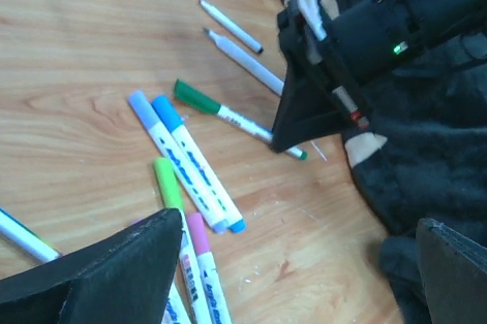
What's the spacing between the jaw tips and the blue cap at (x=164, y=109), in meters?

approx. 0.204 m

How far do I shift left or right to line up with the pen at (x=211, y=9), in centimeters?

10.0 cm to the left

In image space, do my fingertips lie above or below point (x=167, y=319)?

above

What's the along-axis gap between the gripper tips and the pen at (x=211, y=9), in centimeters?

approx. 32.7 cm

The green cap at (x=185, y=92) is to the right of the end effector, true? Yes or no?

no

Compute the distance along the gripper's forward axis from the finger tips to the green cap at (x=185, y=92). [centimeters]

approx. 18.2 cm

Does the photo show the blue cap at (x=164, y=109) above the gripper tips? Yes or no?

yes

